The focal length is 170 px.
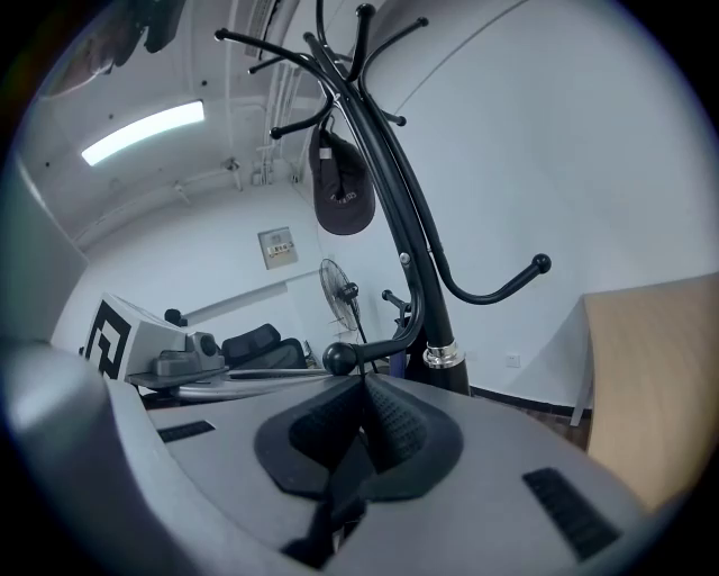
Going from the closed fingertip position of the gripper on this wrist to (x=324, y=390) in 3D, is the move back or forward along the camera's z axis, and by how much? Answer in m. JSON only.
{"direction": "back", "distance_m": 0.027}

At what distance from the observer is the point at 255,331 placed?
94.8 cm

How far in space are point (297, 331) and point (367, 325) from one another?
40.69 inches

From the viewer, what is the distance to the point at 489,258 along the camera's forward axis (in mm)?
795

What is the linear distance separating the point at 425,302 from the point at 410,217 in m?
0.09

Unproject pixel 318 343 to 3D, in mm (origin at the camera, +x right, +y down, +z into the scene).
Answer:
(-668, 794, 2492)

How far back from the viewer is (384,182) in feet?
0.56

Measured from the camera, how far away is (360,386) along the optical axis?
0.311 ft

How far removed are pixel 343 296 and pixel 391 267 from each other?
58.9 cm

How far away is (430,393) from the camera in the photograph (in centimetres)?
7.5

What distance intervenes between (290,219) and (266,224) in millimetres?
367

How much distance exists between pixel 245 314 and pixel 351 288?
1.53 m

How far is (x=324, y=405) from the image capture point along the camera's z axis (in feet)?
0.23

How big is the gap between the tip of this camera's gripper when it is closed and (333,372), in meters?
0.01

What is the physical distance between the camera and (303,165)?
2.23 meters

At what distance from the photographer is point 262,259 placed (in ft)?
7.18

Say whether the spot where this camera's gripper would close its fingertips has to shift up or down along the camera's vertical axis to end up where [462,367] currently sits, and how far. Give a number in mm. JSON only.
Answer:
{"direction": "down", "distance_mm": 42}

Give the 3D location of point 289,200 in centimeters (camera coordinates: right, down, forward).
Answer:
(-117.4, -145.4, 243.3)

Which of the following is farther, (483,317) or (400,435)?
(483,317)

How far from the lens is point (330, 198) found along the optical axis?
1.227 feet

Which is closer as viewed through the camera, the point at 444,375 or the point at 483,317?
the point at 444,375

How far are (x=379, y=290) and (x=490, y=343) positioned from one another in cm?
114.0

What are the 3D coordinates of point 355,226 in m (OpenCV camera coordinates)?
(-0.015, -0.143, 0.362)

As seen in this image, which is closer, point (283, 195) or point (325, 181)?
point (325, 181)

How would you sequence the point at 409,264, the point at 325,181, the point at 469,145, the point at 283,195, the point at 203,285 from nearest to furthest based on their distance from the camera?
the point at 409,264
the point at 325,181
the point at 469,145
the point at 203,285
the point at 283,195

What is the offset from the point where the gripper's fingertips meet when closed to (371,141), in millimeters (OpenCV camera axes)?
(17, -233, 59)

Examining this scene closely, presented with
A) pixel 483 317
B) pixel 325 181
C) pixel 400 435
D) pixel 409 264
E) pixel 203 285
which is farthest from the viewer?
pixel 203 285
